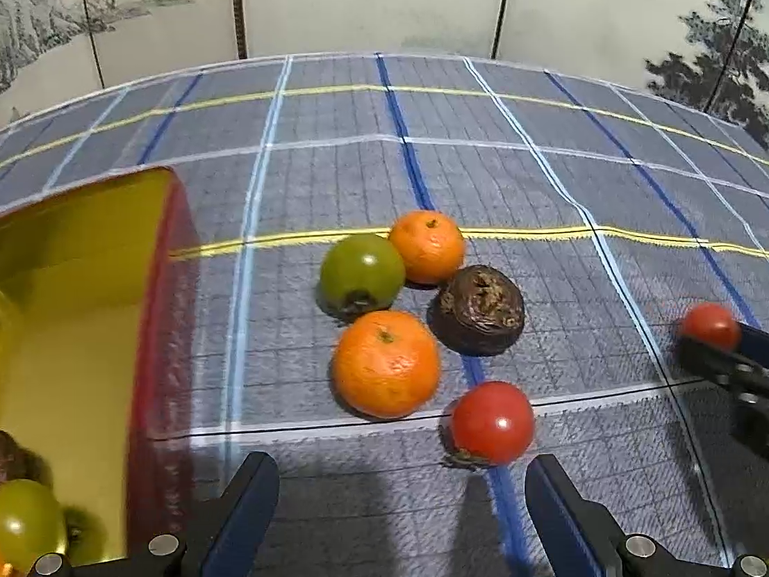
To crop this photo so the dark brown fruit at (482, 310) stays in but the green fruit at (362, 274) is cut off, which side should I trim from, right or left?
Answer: left
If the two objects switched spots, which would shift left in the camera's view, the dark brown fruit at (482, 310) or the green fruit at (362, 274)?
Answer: the dark brown fruit
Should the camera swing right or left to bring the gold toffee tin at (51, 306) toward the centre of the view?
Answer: left
